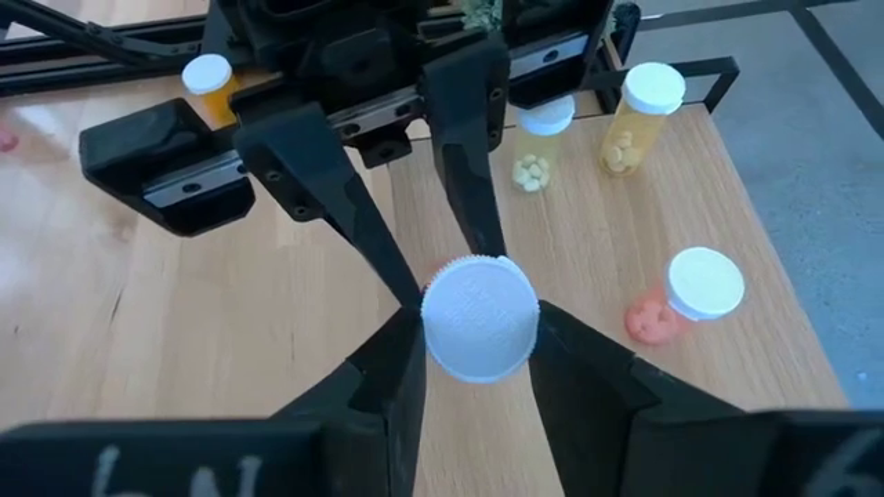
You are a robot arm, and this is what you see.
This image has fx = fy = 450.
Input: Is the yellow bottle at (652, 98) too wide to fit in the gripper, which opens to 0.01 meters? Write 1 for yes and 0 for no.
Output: 1
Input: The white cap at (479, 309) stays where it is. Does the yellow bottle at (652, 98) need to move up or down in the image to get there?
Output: down
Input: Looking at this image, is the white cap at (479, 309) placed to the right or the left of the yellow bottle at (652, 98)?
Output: left
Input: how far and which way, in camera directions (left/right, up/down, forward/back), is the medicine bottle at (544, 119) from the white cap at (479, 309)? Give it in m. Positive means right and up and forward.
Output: 0.040, 0.072, 0.106
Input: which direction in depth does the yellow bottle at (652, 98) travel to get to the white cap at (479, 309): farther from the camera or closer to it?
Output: closer
